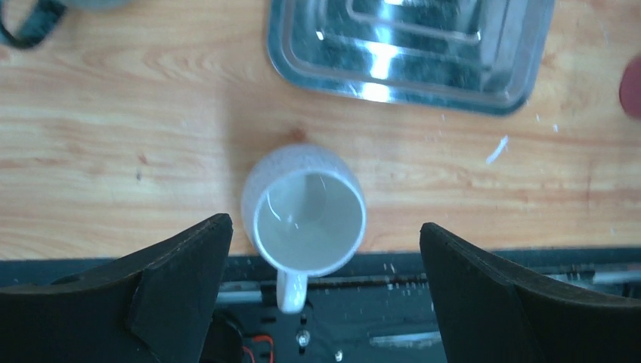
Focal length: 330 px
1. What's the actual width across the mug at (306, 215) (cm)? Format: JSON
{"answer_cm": 8.0}
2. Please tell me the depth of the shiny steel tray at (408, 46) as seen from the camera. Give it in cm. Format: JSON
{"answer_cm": 29.4}
